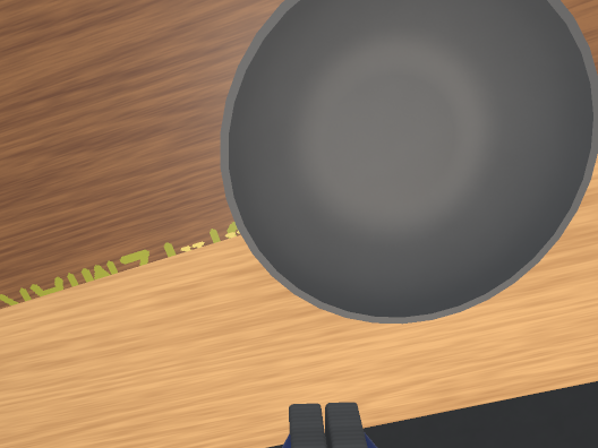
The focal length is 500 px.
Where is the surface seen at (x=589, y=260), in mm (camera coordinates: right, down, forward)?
(138, 18, 239)

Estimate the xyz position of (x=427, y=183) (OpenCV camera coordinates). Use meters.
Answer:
(0.056, -0.017, 0.219)

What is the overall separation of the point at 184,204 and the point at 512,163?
0.14 m

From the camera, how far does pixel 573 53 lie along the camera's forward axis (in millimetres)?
176

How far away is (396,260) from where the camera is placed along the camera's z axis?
0.22 meters

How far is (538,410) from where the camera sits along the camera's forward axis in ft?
4.07

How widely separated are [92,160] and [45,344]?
0.324ft

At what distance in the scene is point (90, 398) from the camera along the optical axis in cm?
25.2

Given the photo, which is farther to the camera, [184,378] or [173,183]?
[184,378]

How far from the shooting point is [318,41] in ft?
0.62

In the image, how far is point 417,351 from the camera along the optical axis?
0.25 m

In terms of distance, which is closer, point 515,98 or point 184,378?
point 515,98

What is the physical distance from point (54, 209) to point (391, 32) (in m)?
0.16

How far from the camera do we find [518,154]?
0.679 feet

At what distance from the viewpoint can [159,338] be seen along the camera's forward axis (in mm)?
242

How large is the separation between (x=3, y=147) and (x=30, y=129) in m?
0.01
